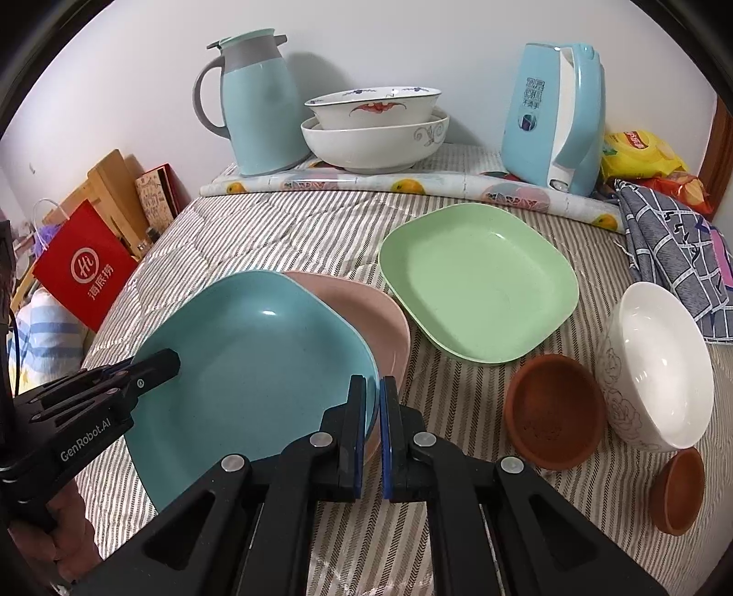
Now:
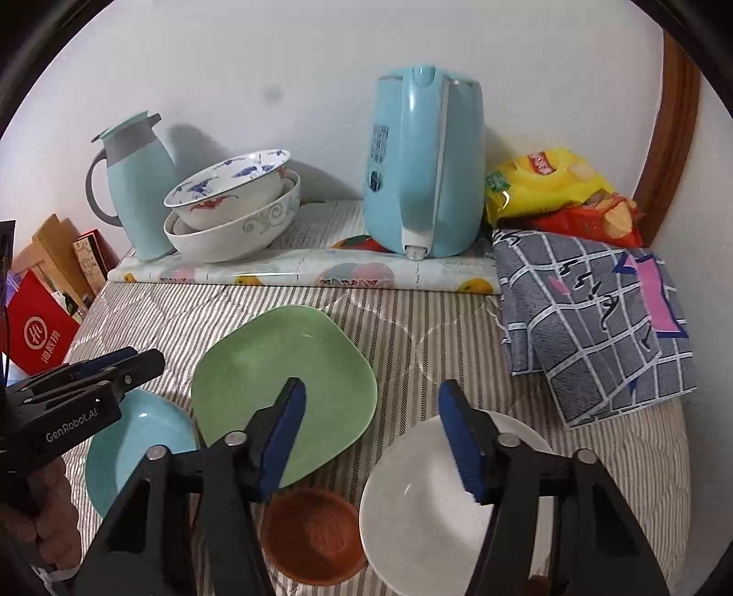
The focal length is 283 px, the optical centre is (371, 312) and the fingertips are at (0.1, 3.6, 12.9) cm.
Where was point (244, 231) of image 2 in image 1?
[413, 138]
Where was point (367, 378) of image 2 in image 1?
[568, 273]
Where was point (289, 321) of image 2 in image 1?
[473, 218]
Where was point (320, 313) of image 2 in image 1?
[507, 212]
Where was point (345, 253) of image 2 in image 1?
[498, 179]
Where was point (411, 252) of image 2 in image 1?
[556, 186]
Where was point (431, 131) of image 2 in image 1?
[596, 90]
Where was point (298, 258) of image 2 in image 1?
[458, 175]
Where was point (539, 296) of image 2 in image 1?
[660, 227]
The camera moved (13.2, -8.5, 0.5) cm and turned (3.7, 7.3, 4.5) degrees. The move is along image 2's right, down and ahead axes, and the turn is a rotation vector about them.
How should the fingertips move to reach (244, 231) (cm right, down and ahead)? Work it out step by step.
In image 1: (413, 138)
Lens distortion: too large to triangulate
Depth by eye ≈ 27.2 cm
Right of the camera ≈ -13.6 cm
Down from the camera ≈ -8.6 cm
From the fingertips = (right, down, depth) - fingertips = (-13.6, -8.6, 27.2) - (0.1, 3.6, 12.9) = (-13.7, -12.2, 14.3) cm
If I closed now, would that point be between the fingertips? no
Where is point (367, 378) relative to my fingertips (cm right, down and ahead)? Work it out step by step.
In image 1: (568, 273)
Lens distortion: too large to triangulate
Depth by eye ≈ 20.8 cm
Right of the camera = (x - centre x) × depth / focal length = (367 - 371) × 20.8 / 283 = -0.3 cm
Down from the camera = (y - centre y) × depth / focal length = (378 - 312) × 20.8 / 283 = 4.9 cm
From the fingertips = (right, down, depth) - fingertips = (-0.3, 4.9, 20.8) - (0.1, 3.6, 12.9) = (-0.4, 1.3, 7.9) cm
If I closed now, would that point be between the fingertips? no
